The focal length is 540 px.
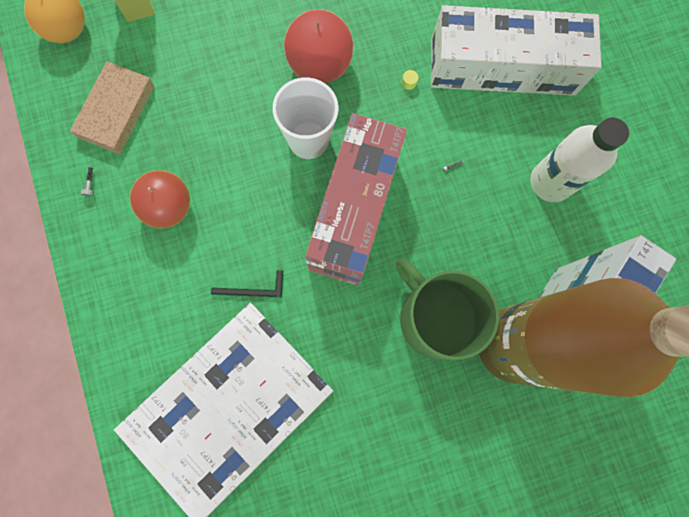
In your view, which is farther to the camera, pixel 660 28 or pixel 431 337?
pixel 660 28

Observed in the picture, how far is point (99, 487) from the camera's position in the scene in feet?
3.864

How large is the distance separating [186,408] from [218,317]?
0.348 ft

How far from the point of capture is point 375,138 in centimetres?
57.4

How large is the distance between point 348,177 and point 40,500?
1088mm

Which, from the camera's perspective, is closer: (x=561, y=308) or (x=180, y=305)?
(x=561, y=308)

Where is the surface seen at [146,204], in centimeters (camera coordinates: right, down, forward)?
(-21.6, -5.9, 58.7)

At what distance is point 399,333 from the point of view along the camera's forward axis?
62.6cm

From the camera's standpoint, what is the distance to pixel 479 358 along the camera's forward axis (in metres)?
0.623

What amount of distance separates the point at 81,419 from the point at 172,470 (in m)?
0.753

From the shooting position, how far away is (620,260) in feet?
1.561

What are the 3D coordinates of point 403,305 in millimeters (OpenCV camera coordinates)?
(68, 54, 620)

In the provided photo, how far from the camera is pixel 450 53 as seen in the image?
620mm

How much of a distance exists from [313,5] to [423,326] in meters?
0.437

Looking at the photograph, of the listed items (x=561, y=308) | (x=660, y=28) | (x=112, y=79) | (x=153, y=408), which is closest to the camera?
(x=561, y=308)

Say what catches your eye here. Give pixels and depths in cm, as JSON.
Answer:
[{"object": "cup", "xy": [306, 115], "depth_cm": 65.3}, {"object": "cap", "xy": [409, 79], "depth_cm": 67.0}, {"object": "mug", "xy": [447, 314], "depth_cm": 62.8}, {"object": "box", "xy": [514, 50], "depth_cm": 62.3}]

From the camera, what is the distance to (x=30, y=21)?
0.636 metres

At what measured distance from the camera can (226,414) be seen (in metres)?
0.593
